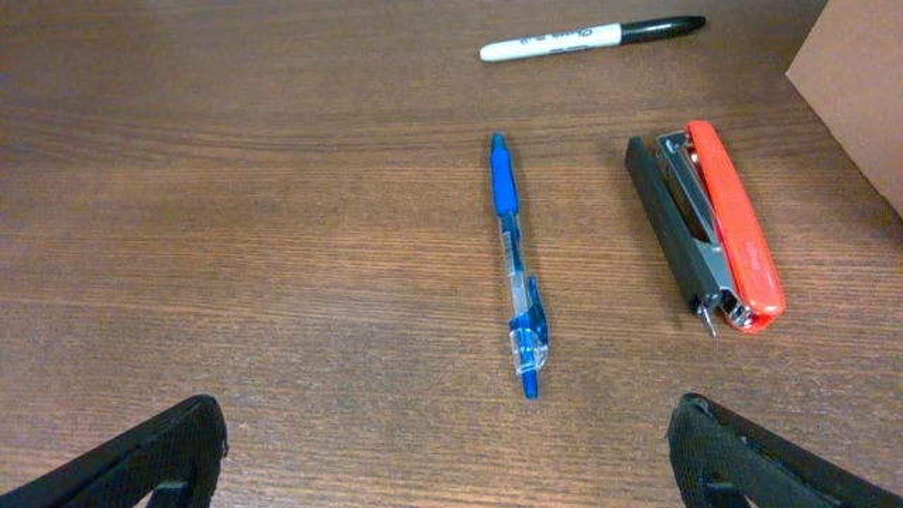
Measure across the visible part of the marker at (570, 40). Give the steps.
Actual size ≈ 13.8 cm
Opposite edges: (479, 53), (704, 22)
Size in the image = sqrt((704 - 479)^2 + (53 - 22)^2) = 227 px
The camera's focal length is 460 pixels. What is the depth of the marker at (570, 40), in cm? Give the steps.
Depth = focal length * actual size / size in the image = 460 * 13.8 / 227 = 28.0 cm
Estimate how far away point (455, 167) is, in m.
0.257
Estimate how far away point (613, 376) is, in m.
0.188
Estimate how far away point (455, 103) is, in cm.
28.3
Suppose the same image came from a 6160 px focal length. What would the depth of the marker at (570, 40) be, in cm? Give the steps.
Depth = focal length * actual size / size in the image = 6160 * 13.8 / 227 = 374.5 cm
